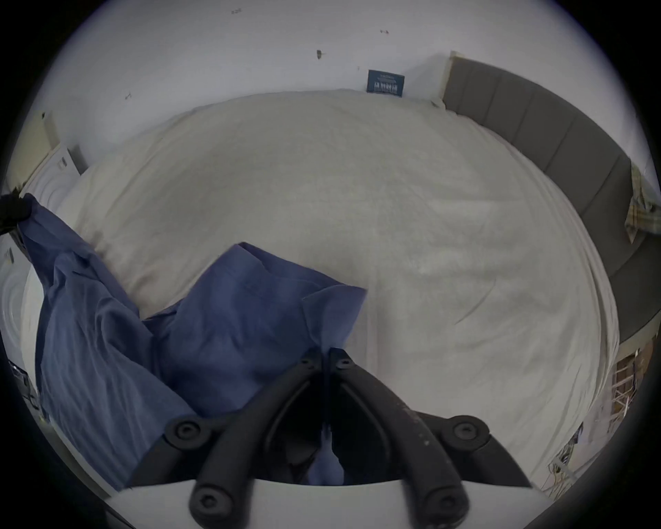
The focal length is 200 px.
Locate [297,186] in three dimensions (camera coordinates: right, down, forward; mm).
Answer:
(-33, -77, 180)

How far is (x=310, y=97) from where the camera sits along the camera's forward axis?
43.3 centimetres

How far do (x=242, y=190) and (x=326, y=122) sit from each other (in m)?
0.219

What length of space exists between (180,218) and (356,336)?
0.193 m

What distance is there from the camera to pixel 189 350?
100mm

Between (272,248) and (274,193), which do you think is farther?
(274,193)

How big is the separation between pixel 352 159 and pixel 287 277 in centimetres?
16.6

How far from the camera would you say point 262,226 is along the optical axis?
15.2cm

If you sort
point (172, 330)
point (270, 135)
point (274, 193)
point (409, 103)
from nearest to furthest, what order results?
point (172, 330) < point (274, 193) < point (270, 135) < point (409, 103)

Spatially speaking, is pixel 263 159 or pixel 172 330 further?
pixel 263 159

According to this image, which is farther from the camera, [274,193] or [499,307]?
[274,193]

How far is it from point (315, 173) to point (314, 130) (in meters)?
0.131

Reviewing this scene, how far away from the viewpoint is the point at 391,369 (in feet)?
0.339

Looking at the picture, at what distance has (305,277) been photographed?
0.414ft

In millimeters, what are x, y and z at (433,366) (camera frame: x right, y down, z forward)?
(66, 65, 103)

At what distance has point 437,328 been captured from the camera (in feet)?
0.383

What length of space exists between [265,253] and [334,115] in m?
0.338

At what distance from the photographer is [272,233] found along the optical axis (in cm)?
14.9

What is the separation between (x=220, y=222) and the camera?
15.3 cm

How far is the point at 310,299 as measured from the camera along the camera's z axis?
4.65 inches

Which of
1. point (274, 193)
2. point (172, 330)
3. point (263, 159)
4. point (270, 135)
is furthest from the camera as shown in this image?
point (270, 135)

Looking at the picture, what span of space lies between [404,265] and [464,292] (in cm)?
5.6

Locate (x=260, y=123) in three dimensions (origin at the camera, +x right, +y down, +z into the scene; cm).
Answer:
(-13.1, -26.4, 28.6)
